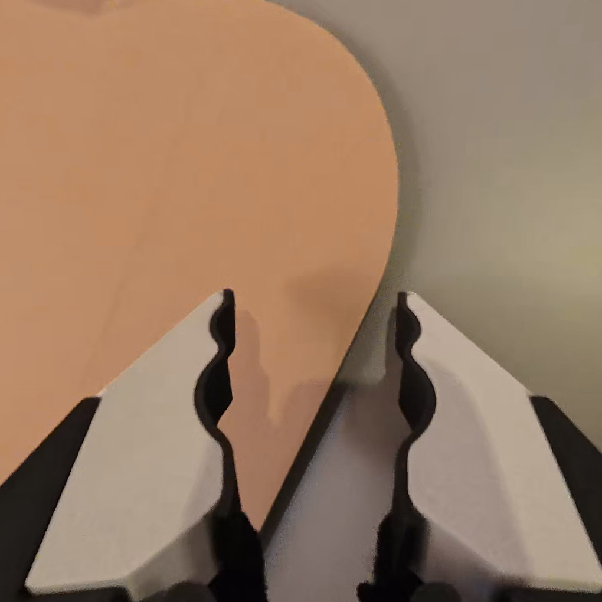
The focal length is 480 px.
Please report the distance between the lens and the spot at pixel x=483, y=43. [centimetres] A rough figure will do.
about 17 cm

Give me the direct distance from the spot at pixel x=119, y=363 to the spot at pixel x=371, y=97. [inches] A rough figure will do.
about 6 in

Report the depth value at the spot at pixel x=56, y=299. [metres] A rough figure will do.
about 0.22 m

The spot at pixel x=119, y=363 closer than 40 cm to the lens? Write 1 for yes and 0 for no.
1

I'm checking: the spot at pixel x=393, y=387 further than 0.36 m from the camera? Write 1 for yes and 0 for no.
0

